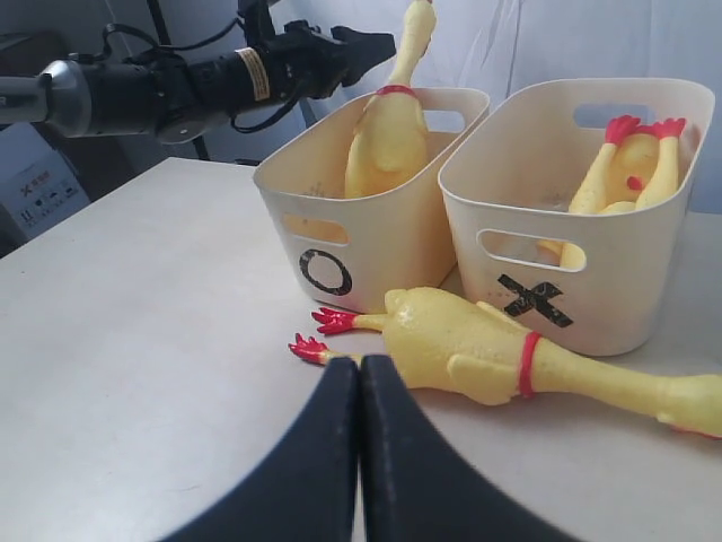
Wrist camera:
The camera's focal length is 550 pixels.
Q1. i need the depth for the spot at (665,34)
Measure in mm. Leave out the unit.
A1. 601

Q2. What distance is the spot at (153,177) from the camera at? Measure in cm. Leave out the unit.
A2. 99.2

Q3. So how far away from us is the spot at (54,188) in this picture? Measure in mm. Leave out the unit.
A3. 1602

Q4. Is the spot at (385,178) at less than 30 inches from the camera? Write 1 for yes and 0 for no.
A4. 1

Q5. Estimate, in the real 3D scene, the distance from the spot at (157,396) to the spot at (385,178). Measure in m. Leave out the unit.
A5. 0.297

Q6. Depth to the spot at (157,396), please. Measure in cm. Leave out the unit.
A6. 52.2

